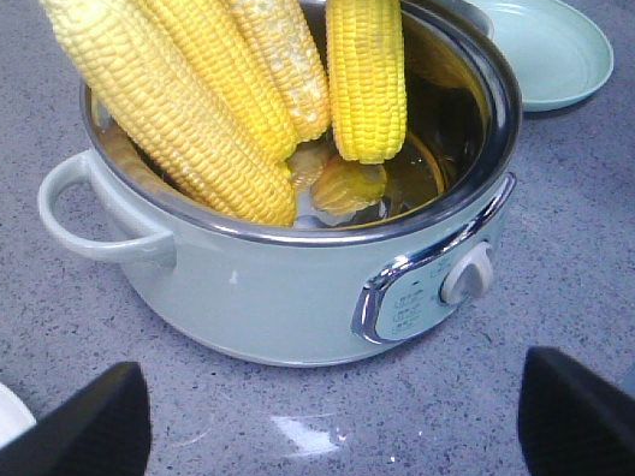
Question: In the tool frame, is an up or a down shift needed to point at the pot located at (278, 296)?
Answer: Down.

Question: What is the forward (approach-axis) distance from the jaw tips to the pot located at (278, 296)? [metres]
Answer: Around 0.156 metres.

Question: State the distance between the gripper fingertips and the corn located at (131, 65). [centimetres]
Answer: Around 21.6 centimetres.

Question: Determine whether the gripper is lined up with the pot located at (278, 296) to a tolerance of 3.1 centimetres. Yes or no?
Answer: No.

